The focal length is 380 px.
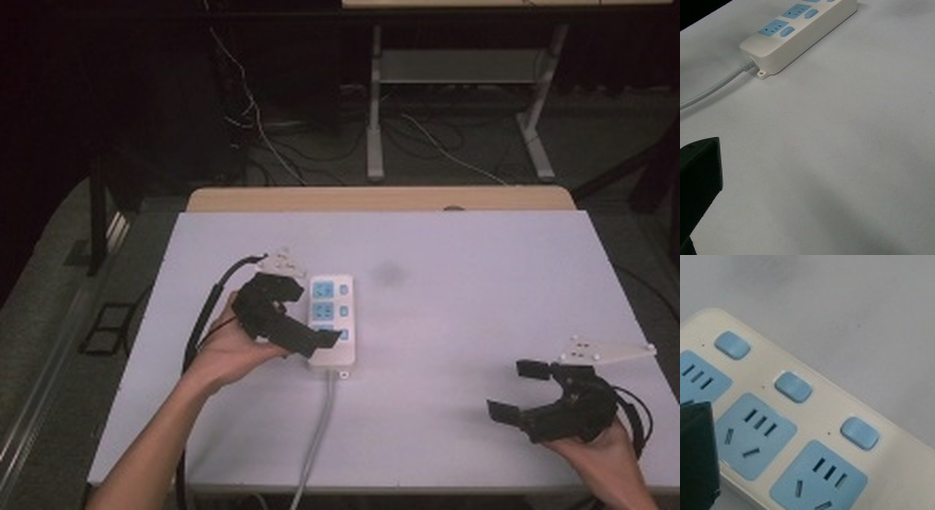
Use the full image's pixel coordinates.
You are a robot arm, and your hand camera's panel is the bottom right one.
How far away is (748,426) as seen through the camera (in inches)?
7.42

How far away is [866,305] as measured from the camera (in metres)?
0.264

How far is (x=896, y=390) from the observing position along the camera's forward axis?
230mm

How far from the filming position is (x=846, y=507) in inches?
6.61

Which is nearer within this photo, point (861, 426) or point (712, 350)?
point (861, 426)

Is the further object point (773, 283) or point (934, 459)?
point (773, 283)

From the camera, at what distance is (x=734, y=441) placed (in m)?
0.185

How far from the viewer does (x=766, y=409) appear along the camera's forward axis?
0.193 meters

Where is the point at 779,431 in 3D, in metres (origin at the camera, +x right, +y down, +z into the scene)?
(-0.013, 0.024, 0.187)

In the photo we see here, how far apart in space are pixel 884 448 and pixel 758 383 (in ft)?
0.240

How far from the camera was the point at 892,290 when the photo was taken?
0.890ft

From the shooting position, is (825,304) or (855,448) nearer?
(855,448)

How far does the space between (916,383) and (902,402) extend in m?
0.017

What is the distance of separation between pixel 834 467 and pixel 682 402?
3.22 inches

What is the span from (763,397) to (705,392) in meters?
0.029

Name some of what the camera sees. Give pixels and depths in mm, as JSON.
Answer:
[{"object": "strip", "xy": [784, 441], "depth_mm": 184}]

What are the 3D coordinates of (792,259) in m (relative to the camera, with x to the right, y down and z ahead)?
(-0.010, -0.092, 0.286)

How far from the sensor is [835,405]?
0.194m
